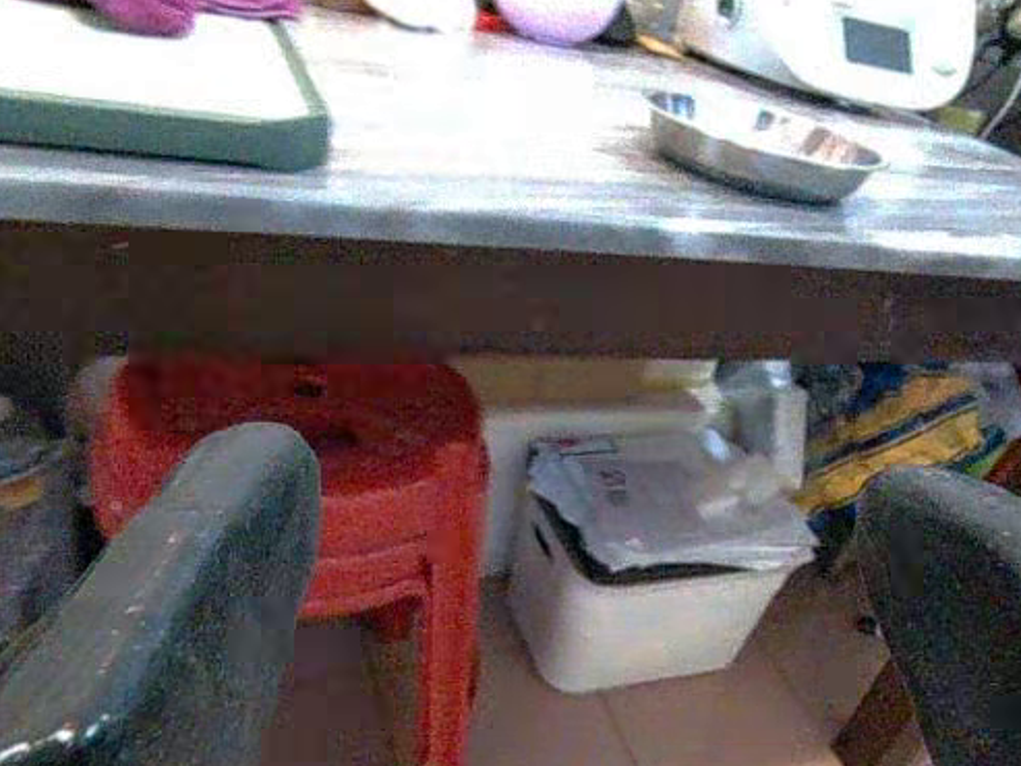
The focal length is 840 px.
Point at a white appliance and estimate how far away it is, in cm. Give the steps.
Position in the image: (864, 17)
Endpoints: (680, 21), (974, 21)
Size in pixels = 974 - 680 = 294 px
Physical size ~ 32.3 cm
Depth = focal length * physical size / size in pixels = 840 * 32.3 / 294 = 92.3 cm
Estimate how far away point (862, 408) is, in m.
1.11
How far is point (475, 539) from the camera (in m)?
0.70
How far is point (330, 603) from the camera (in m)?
0.63
